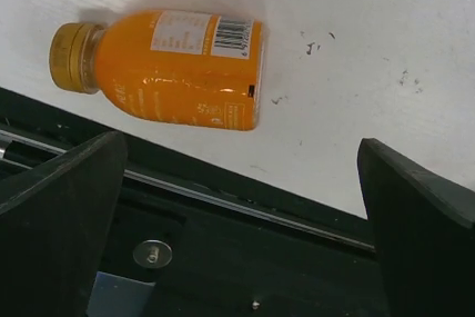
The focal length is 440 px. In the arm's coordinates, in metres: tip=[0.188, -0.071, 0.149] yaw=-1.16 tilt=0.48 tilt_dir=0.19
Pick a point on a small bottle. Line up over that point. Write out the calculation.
Small bottle: pixel (173, 67)
Going straight down, the gripper lands at: (229, 71)
Offset right in the image ≈ -0.027 m
Offset up in the image ≈ 0.001 m
Image right, in the arm's axes = (cos(yaw), sin(yaw)) = (cos(-1.16), sin(-1.16)) = (0.399, -0.917)
Image up, in the arm's axes = (-sin(yaw), cos(yaw)) = (0.917, 0.399)
Move = offset right × image right + offset up × image up = -0.027 × (0.399, -0.917) + 0.001 × (0.917, 0.399) = (-0.010, 0.025) m
Target = tip + move = (0.188, -0.071) + (-0.010, 0.025) = (0.178, -0.046) m
Length of the move = √((-0.010)² + 0.025²) = 0.027 m
Already lined up (within 0.02 m)? 0.027 ≥ 0.02, so no
